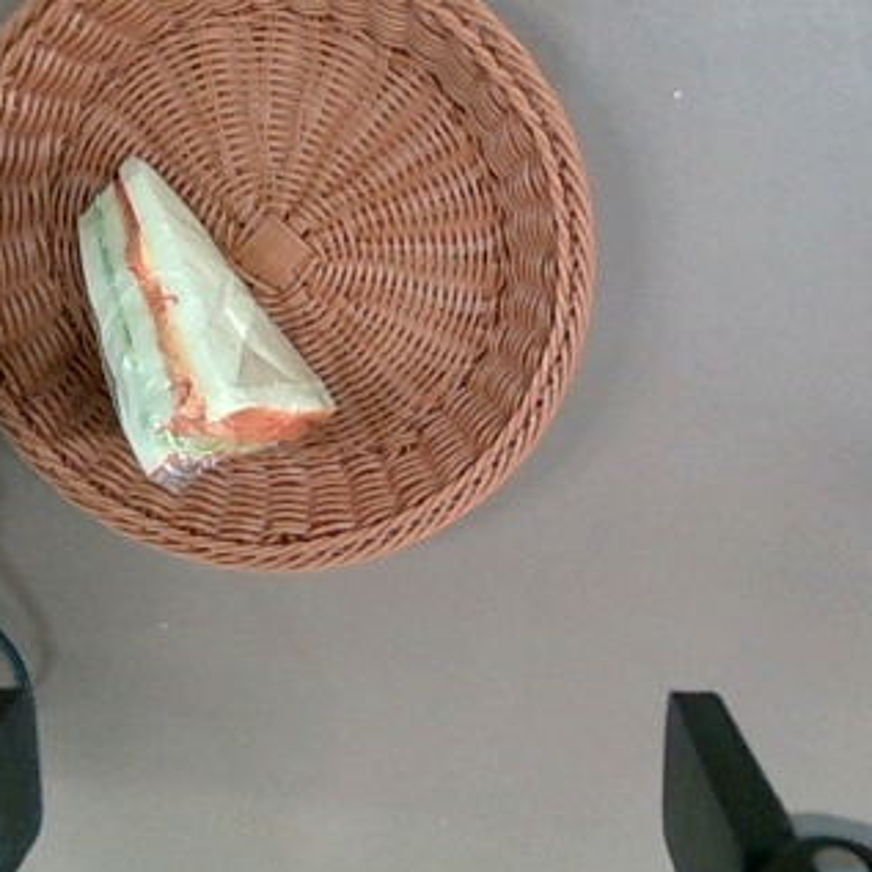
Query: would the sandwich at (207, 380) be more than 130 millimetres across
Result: No
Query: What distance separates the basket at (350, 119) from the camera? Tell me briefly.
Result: Measured from the camera, the basket at (350, 119) is 484 millimetres away.
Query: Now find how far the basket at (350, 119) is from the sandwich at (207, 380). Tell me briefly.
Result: From the sandwich at (207, 380) to the basket at (350, 119) it is 144 millimetres.
